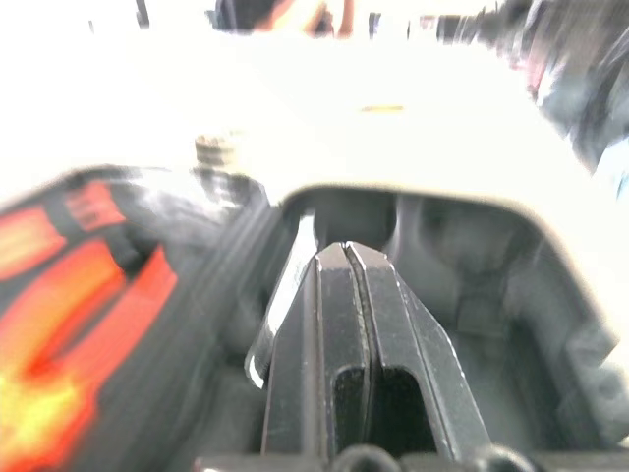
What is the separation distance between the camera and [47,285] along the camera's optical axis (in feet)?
0.482

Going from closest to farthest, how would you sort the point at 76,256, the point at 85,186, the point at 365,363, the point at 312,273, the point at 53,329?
the point at 365,363, the point at 312,273, the point at 53,329, the point at 76,256, the point at 85,186

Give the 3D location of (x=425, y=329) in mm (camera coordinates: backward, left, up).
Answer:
(-65, -18, -16)

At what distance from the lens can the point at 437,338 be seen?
0.211ft

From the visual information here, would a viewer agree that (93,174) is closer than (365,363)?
No

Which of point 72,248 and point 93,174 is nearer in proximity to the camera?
point 72,248

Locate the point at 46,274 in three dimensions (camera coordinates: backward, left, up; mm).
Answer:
(-151, 105, -15)

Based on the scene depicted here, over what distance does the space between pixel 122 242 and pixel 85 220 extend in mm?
25

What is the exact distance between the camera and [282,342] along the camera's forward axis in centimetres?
6.6

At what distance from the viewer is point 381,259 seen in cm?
8.1

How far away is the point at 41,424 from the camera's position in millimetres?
103

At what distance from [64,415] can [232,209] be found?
11.0 cm

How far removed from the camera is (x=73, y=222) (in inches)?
7.00

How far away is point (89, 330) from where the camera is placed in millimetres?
129

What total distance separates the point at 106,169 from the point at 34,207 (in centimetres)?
4.5

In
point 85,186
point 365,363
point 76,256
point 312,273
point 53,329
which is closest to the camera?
point 365,363

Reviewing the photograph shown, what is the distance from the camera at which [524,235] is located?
7.04 inches

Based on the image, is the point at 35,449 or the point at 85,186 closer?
the point at 35,449

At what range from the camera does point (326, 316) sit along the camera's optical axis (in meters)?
0.066

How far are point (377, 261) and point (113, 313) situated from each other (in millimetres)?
102

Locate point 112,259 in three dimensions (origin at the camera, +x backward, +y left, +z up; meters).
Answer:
(-0.161, 0.084, -0.009)

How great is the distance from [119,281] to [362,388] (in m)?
0.122
